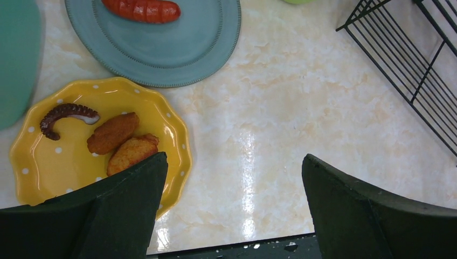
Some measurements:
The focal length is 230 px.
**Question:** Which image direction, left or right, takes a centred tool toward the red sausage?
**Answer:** Left.

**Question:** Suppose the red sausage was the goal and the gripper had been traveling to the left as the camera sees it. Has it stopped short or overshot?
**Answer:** Stopped short.

